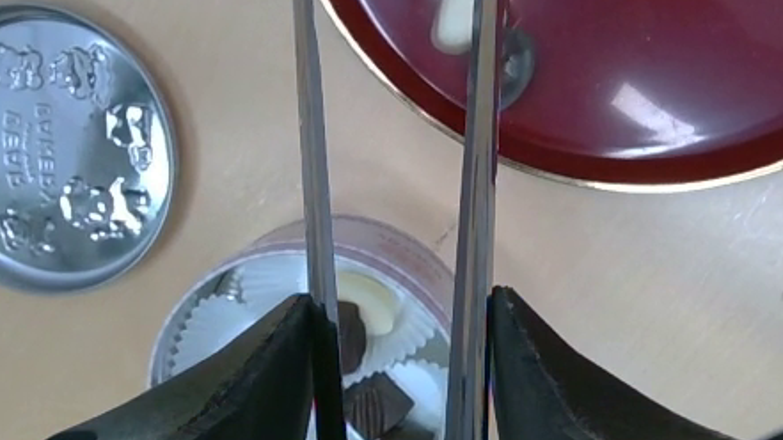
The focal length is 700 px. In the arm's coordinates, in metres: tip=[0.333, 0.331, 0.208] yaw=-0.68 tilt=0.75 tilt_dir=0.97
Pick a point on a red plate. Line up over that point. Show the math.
Red plate: at (718, 38)
Spot straight below the gripper: (449, 211)
Error right in the picture ≈ 0.115 m
Error up in the picture ≈ 0.074 m
Picture right, in the arm's axes = (cos(yaw), sin(yaw)) = (cos(-0.68), sin(-0.68)) = (0.778, -0.629)
Picture up, in the arm's axes = (-sin(yaw), cos(yaw)) = (0.629, 0.778)
Move = error right * picture right + error up * picture up = 0.115 * (0.778, -0.629) + 0.074 * (0.629, 0.778) = (0.136, -0.015) m
New position = tip + move = (0.333, 0.331) + (0.136, -0.015) = (0.469, 0.316) m
Length of the move = sqrt(0.136^2 + (-0.015)^2) = 0.137 m
Lined up before the move (within 0.02 m)? 0.137 >= 0.02, so no
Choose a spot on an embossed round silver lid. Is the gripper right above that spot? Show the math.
Embossed round silver lid: at (39, 148)
Spot straight below the gripper: (449, 211)
Error right in the picture ≈ -0.197 m
Error up in the picture ≈ 0.032 m
Picture right, in the arm's axes = (cos(yaw), sin(yaw)) = (cos(-0.68), sin(-0.68)) = (0.778, -0.629)
Picture up, in the arm's axes = (-sin(yaw), cos(yaw)) = (0.629, 0.778)
Move = error right * picture right + error up * picture up = -0.197 * (0.778, -0.629) + 0.032 * (0.629, 0.778) = (-0.133, 0.149) m
New position = tip + move = (0.333, 0.331) + (-0.133, 0.149) = (0.200, 0.480) m
Length of the move = sqrt((-0.133)^2 + 0.149^2) = 0.200 m
Lined up (within 0.02 m)? 0.200 >= 0.02, so no
